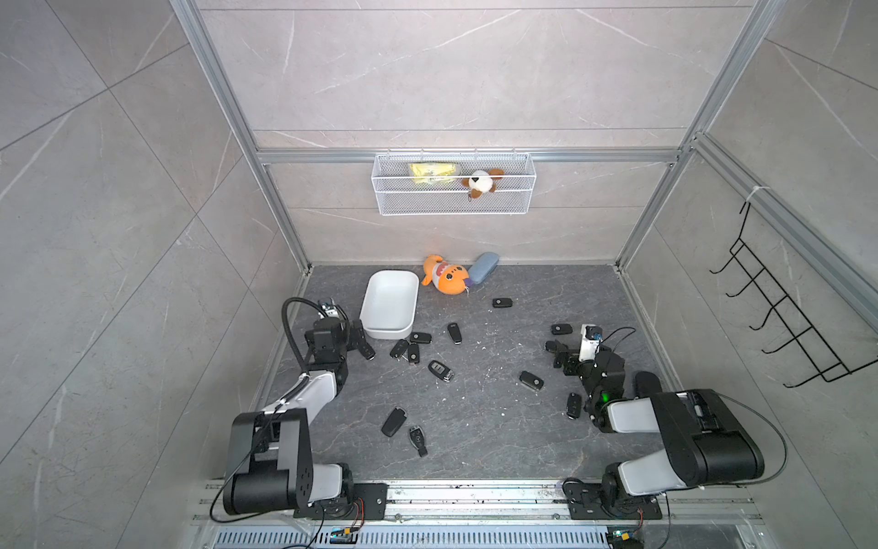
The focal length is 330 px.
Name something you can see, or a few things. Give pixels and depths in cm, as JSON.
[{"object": "black key right side", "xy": [560, 329], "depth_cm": 104.5}, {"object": "large black key front", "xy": [395, 420], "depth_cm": 86.7}, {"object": "orange plush toy", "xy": [447, 278], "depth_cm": 107.4}, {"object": "brown white plush dog", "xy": [480, 181], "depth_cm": 87.3}, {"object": "blue grey pouch", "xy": [485, 264], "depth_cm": 119.5}, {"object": "black silver key front", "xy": [417, 436], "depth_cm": 83.5}]
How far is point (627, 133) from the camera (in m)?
0.907
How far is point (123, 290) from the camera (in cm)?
57.8
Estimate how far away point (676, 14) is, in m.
0.712
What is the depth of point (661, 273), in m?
1.062
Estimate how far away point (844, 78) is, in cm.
57.4
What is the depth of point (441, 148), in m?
0.926
